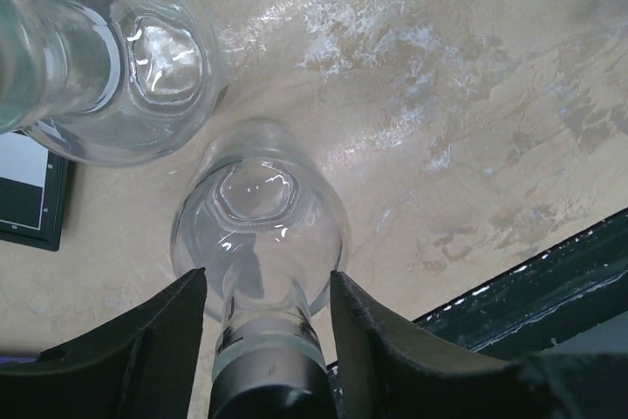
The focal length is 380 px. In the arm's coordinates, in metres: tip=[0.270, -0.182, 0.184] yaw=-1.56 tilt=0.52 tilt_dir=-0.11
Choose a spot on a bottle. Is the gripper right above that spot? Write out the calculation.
Bottle: at (92, 73)
Spot straight below the gripper: (267, 274)
Offset right in the picture ≈ -0.052 m
Offset up in the picture ≈ 0.074 m
Picture right, in the arm's axes = (cos(yaw), sin(yaw)) = (cos(-1.56), sin(-1.56)) = (0.011, -1.000)
Picture up, in the arm's axes = (-sin(yaw), cos(yaw)) = (1.000, 0.011)
Move = offset right · picture right + offset up · picture up = -0.052 · (0.011, -1.000) + 0.074 · (1.000, 0.011) = (0.073, 0.053) m
Goal = tip + move = (0.270, -0.182) + (0.073, 0.053) = (0.343, -0.129) m
Distance to move = √(0.073² + 0.053²) = 0.090 m
Lined up (within 0.02 m)? 0.090 ≥ 0.02, so no
